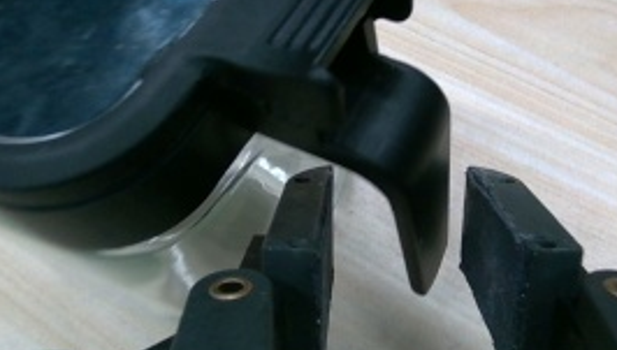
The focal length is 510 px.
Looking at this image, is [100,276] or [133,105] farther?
[100,276]

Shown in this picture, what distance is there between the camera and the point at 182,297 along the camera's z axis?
139 millimetres

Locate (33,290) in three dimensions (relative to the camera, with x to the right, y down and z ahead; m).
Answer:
(-0.074, 0.032, 0.144)

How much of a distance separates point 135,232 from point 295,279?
0.081ft

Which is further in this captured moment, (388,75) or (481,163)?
(481,163)

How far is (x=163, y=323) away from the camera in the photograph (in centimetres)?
13.5

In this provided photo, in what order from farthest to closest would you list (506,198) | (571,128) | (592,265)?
(571,128), (592,265), (506,198)

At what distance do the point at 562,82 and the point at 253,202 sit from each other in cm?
10.8

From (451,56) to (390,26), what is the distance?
0.084 feet

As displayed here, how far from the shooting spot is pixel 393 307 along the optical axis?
0.427 ft

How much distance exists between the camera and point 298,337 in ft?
0.244

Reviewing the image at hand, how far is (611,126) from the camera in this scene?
15.0 centimetres

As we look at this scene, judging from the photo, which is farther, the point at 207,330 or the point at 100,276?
the point at 100,276

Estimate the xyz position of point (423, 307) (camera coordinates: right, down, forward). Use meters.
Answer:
(0.030, 0.035, 0.129)

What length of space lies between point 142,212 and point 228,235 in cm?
7.4

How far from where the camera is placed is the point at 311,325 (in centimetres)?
7.4

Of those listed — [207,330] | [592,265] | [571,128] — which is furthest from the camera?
[571,128]

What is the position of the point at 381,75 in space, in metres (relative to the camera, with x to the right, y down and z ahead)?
(0.011, -0.015, 0.074)

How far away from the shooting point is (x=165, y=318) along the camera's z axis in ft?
0.446

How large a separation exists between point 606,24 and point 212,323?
6.96 inches

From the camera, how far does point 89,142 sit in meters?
0.064

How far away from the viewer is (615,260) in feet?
0.425
